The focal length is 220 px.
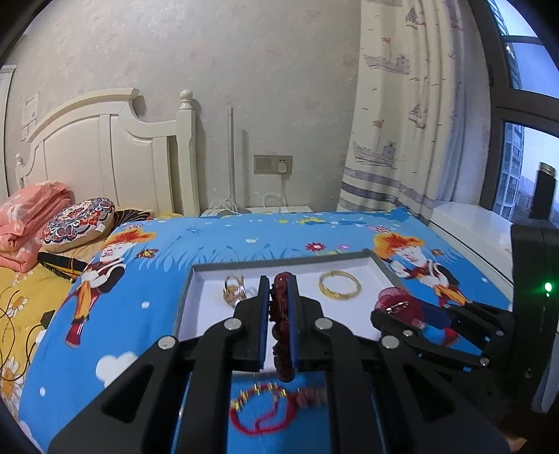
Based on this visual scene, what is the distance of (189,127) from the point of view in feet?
2.50

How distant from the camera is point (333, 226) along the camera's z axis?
19.63 inches

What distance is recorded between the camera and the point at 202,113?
80.3 centimetres

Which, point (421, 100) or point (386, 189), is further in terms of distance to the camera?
point (386, 189)

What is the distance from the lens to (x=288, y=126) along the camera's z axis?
2.896ft

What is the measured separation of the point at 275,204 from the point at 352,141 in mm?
470

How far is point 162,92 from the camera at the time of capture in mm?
723

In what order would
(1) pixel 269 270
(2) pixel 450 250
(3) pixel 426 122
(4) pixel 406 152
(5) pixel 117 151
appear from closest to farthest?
(1) pixel 269 270, (2) pixel 450 250, (3) pixel 426 122, (4) pixel 406 152, (5) pixel 117 151

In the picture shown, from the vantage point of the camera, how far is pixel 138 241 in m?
0.39

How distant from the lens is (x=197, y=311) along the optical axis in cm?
24.9

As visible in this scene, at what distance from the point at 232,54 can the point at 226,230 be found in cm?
81.5

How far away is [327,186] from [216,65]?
2.586 ft

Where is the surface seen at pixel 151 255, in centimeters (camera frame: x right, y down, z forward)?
(-23.8, 4.8, 35.3)

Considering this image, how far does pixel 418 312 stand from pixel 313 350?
0.14 metres

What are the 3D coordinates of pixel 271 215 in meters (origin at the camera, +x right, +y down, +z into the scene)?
(-0.017, -0.034, 0.533)

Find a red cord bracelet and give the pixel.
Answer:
(258, 409)

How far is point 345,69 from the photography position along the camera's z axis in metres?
0.78

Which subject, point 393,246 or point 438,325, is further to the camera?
point 393,246
